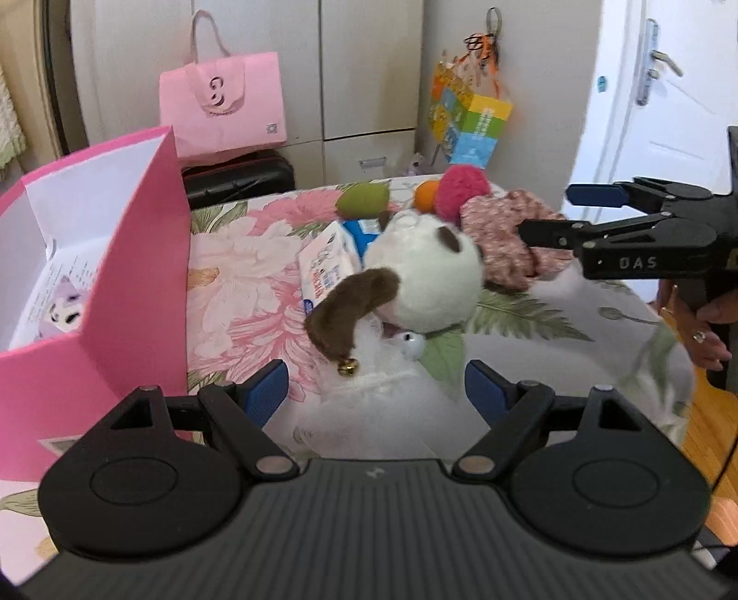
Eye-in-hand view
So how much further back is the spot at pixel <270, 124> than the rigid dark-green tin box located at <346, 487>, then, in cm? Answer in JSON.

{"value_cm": null}

Find an orange ball. Give the pixel, then the depth in cm. Answer in JSON.

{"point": [425, 197], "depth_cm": 32.6}

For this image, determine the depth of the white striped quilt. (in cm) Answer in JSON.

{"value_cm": null}

farther from camera: the spot at pixel <175, 346> than the spot at pixel <601, 403>? Answer in JSON.

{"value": true}

distance from camera to the spot at pixel <130, 224>, in cm? Answer in JSON.

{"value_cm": 14.0}

How far off is the white plush dog located at <425, 281> from the spot at pixel <119, 191>, in cm? Answer in JSON.

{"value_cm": 32.1}

